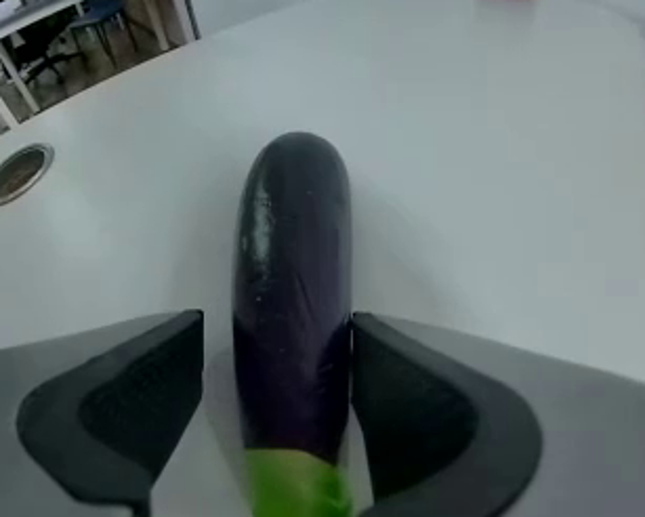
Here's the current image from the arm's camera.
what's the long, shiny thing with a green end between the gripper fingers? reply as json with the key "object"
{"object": "eggplant"}
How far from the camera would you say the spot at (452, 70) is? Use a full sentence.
Looking through the camera, the spot at (452, 70) is about 21.8 centimetres away.
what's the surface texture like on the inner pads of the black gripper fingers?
they look dark with a fine, bumpy texture.
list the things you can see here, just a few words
eggplant, white table, gripper fingers, chairs, another table
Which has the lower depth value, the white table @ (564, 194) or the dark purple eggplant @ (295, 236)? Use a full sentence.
Between the white table @ (564, 194) and the dark purple eggplant @ (295, 236), the one more in the foreground is the dark purple eggplant.
